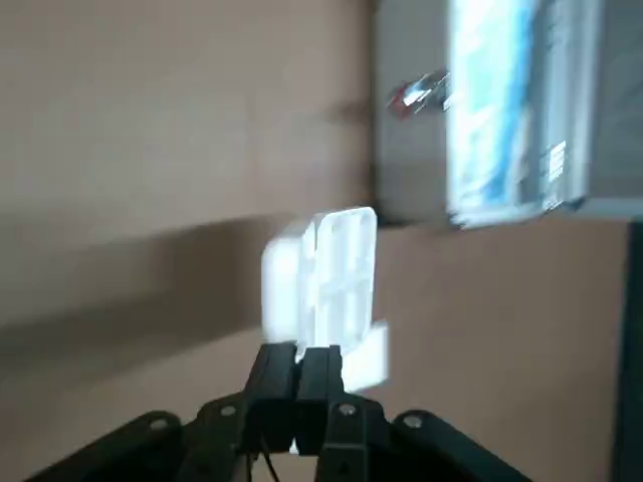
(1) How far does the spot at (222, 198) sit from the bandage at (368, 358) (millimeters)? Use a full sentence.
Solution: Taking depth into account, the bandage at (368, 358) and the spot at (222, 198) are 255 mm apart.
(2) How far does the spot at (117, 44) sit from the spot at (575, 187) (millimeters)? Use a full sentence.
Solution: Taking depth into account, the spot at (575, 187) and the spot at (117, 44) are 469 mm apart.
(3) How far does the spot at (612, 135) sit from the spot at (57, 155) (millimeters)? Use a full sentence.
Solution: Taking depth into account, the spot at (57, 155) and the spot at (612, 135) are 530 mm apart.
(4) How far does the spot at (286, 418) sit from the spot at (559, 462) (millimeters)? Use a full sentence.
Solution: Taking depth into account, the spot at (559, 462) and the spot at (286, 418) are 851 mm apart.
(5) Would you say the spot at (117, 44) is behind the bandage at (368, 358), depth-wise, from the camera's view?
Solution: No.
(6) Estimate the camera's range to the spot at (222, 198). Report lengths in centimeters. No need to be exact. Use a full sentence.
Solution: In this image, the depth of the spot at (222, 198) is roughly 36 cm.
